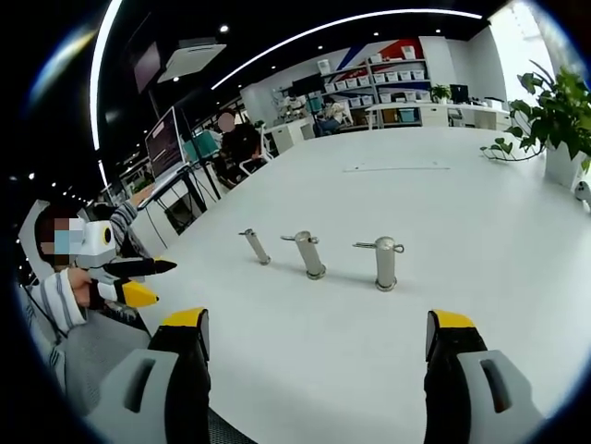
Camera distance of the spot at pixel [438, 287] (mm)? Format: JSON

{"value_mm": 180}

Compute the depth of the spot at pixel [354, 62] in camera coordinates. Give it in mm. Format: JSON

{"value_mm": 3803}

Can you tell me which is farther away, the spot at pixel [199, 296] or the spot at pixel [179, 215]? Format: JSON

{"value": "spot at pixel [179, 215]"}

I'd like the distance from the camera to the spot at pixel [167, 306]. Give it in mm. Format: JSON

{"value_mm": 278}

Please compute the straight-line distance between the spot at pixel [167, 306] and the spot at pixel [179, 215]. Give it in mm. Format: JSON

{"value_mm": 2421}

In this picture, how far from the camera is the spot at pixel [240, 112] (mm)? Format: JSON

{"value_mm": 4990}

dist the spot at pixel [438, 287] to the spot at pixel [265, 263] (mm)? Format: JSON

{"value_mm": 251}

